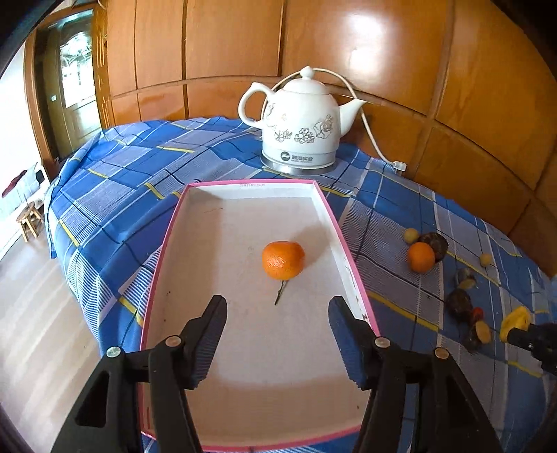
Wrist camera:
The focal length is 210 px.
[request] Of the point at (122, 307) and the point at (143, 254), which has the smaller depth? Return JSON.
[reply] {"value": "point at (122, 307)"}
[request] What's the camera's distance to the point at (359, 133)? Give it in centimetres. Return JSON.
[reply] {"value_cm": 44}
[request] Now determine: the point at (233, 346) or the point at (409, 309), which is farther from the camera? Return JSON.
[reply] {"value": "point at (409, 309)"}
